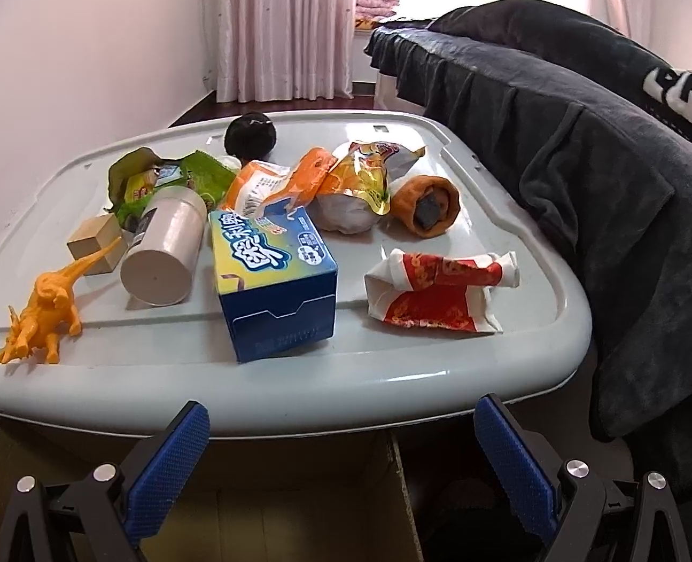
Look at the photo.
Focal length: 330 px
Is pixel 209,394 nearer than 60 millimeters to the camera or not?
no
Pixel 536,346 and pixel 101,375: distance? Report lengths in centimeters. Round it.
Looks like 27 centimeters.
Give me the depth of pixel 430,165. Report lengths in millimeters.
It's 361 millimeters away.
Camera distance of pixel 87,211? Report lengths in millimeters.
It's about 284 millimeters away.
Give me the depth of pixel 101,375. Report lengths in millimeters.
Roughly 152 millimeters from the viewpoint.
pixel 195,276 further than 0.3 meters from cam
no
